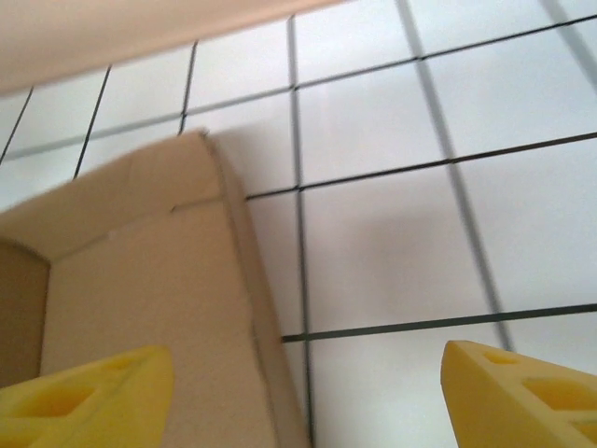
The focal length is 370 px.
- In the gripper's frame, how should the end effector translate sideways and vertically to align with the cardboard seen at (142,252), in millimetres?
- Left 114 mm, down 60 mm.
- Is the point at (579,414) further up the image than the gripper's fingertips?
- No.
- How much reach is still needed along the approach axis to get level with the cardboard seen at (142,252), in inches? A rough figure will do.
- Approx. 6 in.
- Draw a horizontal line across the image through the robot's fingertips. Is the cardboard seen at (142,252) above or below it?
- Above.
